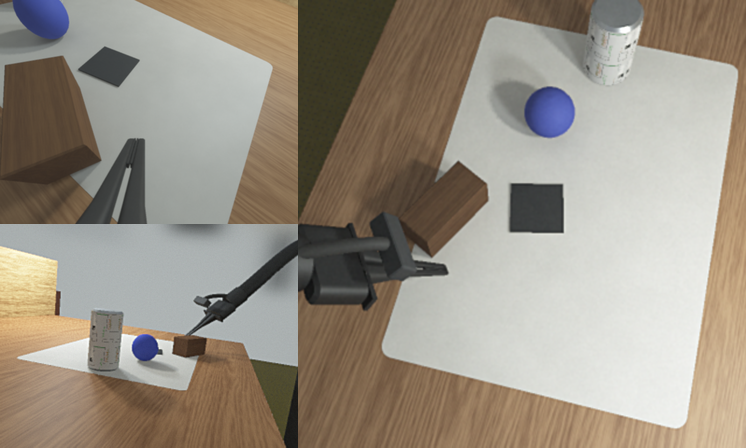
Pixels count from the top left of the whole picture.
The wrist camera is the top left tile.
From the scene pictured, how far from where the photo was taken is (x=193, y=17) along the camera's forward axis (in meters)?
0.343

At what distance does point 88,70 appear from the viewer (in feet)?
0.657

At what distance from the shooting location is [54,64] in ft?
0.430

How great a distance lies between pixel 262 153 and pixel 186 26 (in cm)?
30.1

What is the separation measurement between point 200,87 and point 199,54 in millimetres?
90

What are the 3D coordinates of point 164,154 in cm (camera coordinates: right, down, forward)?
(1.8, 4.8, 14.7)

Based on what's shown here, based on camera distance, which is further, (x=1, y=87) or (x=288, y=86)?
(x=288, y=86)

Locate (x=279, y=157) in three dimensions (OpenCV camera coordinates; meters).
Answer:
(0.164, 0.057, 0.157)

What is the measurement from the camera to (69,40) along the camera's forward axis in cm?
23.8

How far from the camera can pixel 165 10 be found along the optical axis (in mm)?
346

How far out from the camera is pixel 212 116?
7.09 inches

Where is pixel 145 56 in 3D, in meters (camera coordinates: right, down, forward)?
(-0.006, -0.098, 0.235)

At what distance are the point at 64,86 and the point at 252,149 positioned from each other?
8.66 inches

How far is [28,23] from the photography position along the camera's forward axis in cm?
19.4

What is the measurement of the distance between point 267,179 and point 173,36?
0.932 ft

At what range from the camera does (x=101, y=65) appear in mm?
209

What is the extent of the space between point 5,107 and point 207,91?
0.226 metres

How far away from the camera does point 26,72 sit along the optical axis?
4.83 inches

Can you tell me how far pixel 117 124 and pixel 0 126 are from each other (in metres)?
0.125
